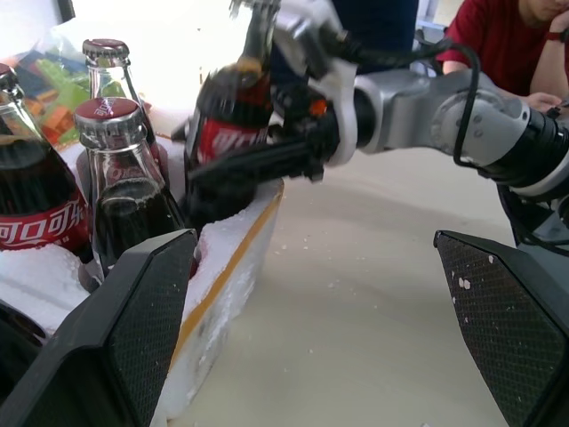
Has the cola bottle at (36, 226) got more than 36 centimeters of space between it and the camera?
No.
